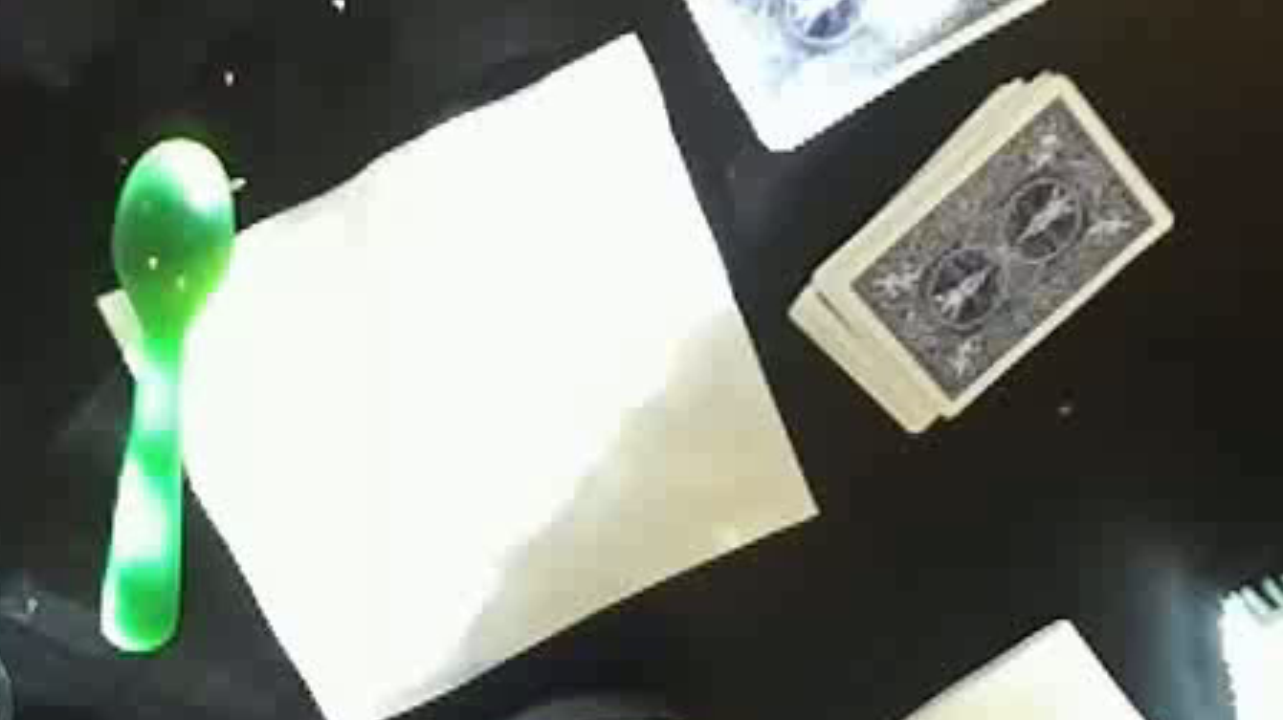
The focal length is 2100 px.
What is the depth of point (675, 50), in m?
0.581
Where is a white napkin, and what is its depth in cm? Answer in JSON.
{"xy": [480, 423], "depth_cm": 62.3}
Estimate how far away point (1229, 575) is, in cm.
68.7
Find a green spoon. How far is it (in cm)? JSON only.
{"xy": [173, 199], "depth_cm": 56.9}
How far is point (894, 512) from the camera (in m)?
0.658
